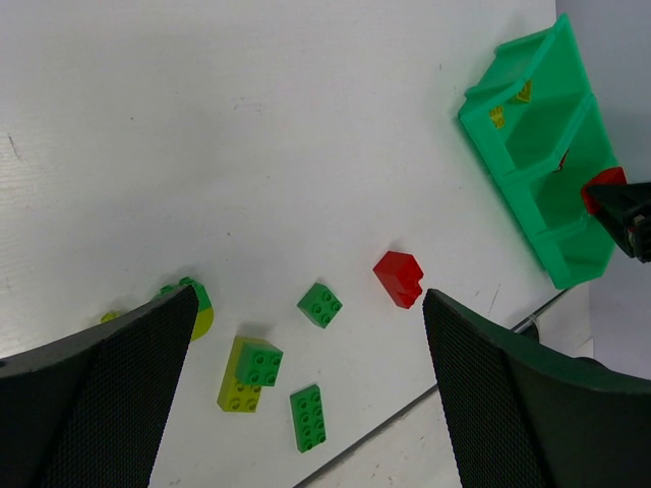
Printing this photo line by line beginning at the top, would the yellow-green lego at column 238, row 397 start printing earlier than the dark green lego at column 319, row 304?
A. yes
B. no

B. no

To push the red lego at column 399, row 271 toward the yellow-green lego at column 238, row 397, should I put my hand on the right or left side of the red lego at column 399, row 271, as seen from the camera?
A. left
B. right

B. right

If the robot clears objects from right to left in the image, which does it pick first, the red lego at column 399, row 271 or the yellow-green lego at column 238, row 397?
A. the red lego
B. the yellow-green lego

A. the red lego

